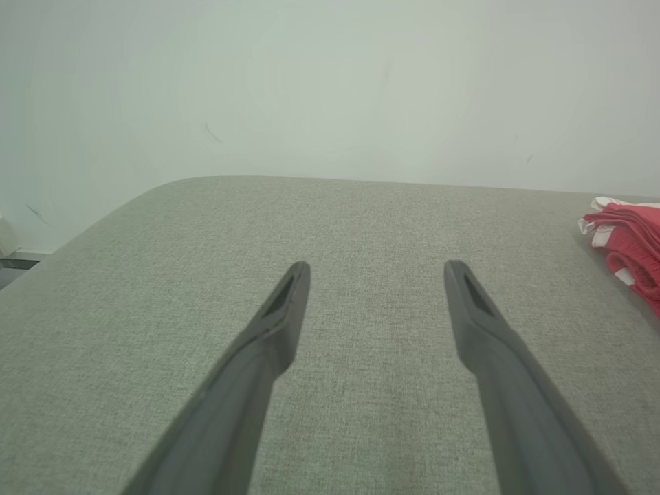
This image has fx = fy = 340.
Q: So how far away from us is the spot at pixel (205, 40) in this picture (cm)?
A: 58.9cm
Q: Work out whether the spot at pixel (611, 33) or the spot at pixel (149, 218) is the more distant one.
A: the spot at pixel (611, 33)
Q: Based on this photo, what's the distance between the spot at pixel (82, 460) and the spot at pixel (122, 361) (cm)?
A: 6.3cm
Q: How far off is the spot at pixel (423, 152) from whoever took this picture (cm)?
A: 61.3cm
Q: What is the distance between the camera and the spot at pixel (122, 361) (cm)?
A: 22.7cm
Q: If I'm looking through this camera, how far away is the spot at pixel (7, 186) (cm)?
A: 80.5cm
